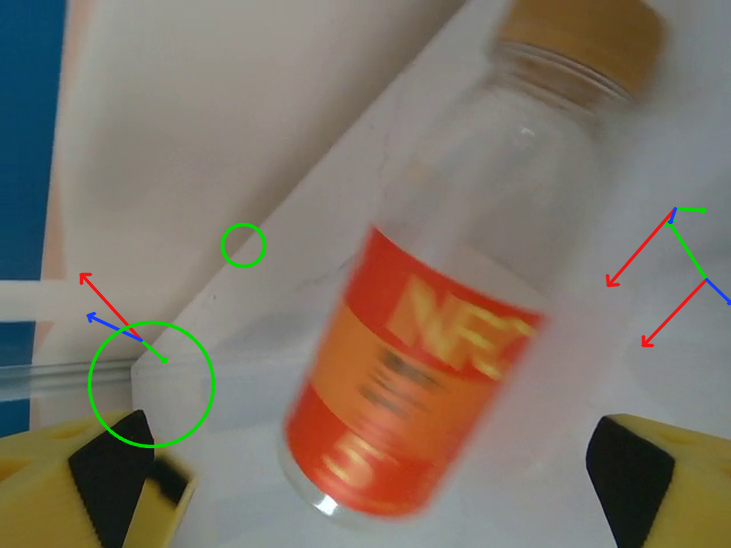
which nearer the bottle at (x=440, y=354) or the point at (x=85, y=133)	the bottle at (x=440, y=354)
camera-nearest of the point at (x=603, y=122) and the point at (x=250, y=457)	the point at (x=603, y=122)
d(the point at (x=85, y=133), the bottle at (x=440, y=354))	20.1 centimetres
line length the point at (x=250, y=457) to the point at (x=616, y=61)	32.0 centimetres
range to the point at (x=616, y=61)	12.1 centimetres
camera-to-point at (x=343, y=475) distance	12.9 centimetres
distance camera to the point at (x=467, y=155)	17.2 centimetres
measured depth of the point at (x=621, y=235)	12.7 centimetres
